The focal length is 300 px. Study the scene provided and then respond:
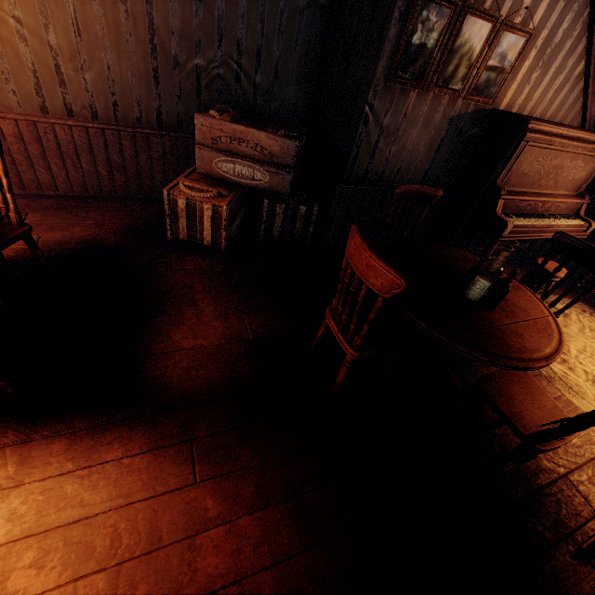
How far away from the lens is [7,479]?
1.58 metres

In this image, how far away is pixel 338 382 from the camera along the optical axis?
2232 mm

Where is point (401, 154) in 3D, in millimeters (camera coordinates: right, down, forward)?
(1219, -1678, 3498)

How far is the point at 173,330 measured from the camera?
2.50m

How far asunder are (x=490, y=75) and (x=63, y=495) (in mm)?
5011

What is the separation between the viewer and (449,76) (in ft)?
9.94

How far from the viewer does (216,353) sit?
242 centimetres

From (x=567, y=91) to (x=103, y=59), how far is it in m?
5.38

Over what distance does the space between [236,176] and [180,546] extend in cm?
317

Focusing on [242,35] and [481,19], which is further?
[242,35]

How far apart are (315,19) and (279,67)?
24.1 inches

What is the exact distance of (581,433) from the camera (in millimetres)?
2555

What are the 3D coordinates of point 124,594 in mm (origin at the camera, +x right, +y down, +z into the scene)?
(-793, 1359, 1361)

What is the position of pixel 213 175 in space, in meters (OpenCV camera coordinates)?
(-0.94, -1.37, 3.34)

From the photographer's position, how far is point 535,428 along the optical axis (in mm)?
1856

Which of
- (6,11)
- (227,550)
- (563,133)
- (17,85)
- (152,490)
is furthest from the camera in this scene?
(563,133)

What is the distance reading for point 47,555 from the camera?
55.3 inches

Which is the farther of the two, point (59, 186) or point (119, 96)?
point (59, 186)

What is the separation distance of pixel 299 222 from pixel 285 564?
311 centimetres

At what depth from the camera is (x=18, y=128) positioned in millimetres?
3125

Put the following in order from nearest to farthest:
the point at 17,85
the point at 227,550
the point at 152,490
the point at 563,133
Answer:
the point at 227,550
the point at 152,490
the point at 17,85
the point at 563,133

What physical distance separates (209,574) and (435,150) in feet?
14.3

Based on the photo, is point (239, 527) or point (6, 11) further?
point (6, 11)
